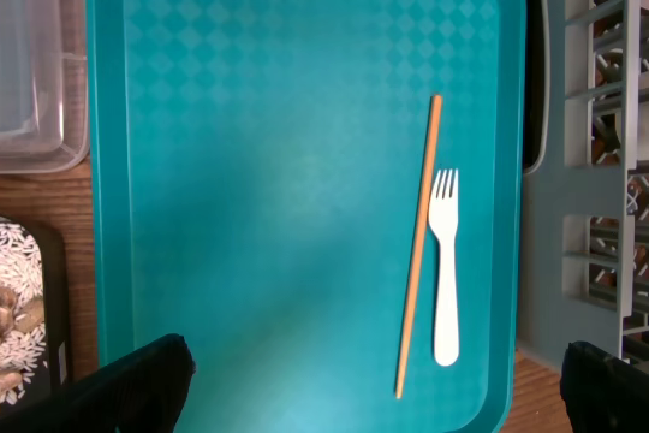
Prompt: How far do the fingertips need to slide left or right to match up with the chopstick? In m, please. Positive means right.
Response: 0.042

Prompt: How far to go forward till I'm level with the chopstick? In m, please.
Response: 0.226

